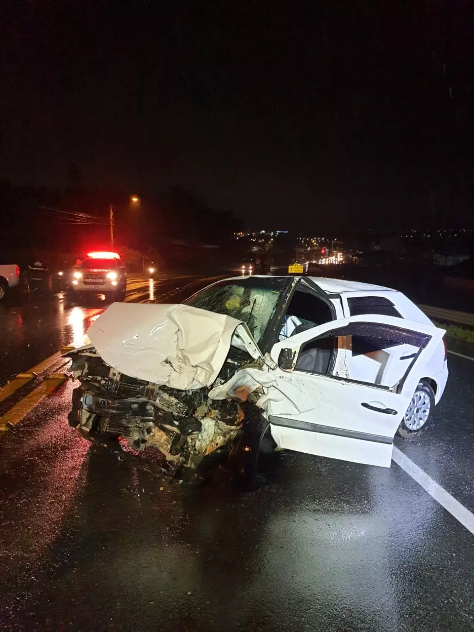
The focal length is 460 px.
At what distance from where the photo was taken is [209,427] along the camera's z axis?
3.75 m

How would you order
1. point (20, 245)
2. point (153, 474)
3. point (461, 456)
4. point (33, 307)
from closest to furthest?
1. point (153, 474)
2. point (461, 456)
3. point (33, 307)
4. point (20, 245)

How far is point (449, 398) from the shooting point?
687 cm

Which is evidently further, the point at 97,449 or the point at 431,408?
the point at 431,408

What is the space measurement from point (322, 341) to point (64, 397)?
11.3 ft

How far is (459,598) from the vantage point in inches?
111

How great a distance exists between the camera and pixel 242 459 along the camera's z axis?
3.76m

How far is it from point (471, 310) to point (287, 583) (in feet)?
73.3

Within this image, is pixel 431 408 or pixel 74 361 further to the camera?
pixel 431 408

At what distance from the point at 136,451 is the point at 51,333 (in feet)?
23.0

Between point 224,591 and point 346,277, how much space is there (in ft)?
113

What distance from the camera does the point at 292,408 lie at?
387 cm

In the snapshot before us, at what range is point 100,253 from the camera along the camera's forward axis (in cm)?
2003

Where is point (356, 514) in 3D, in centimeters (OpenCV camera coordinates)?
(96, 160, 372)

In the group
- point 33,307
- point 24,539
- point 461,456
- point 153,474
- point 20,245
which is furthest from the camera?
point 20,245

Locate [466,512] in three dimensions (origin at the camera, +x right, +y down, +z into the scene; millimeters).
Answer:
(1873, 1603, 3775)

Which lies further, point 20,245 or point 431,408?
point 20,245

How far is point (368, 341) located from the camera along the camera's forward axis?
5891 mm

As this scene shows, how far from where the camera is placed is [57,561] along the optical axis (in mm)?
3014

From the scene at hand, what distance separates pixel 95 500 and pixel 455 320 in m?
14.1

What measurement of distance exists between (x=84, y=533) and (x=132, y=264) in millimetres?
44012

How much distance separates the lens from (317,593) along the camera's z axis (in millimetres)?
2818

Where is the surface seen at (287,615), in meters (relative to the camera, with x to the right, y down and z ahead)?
(0.29, 1.71, 2.64)
